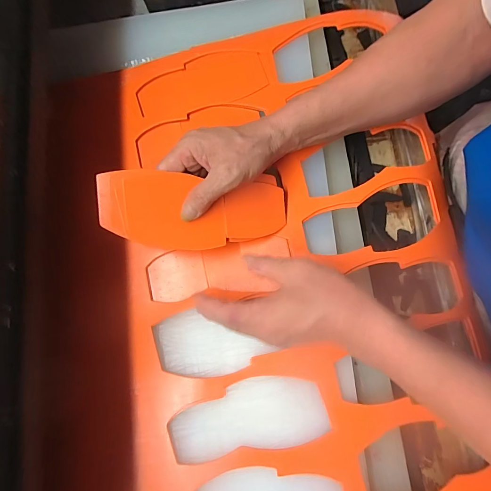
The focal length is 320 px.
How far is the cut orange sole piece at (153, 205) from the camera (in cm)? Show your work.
Edge pixels: (98, 207), (224, 212)
Real size ≈ 12.6 cm
Apparent size = √((224 - 98)² + (212 - 207)²) = 126 px
Distance = focal length · real size / apparent size = 320 · 12.6 / 126 = 32.0 cm
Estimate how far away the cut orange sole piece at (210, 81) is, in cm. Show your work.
Edge pixels: (139, 106), (261, 63)
Real size ≈ 16.8 cm
Apparent size = √((261 - 139)² + (106 - 63)²) = 129 px
Distance = focal length · real size / apparent size = 320 · 16.8 / 129 = 41.7 cm
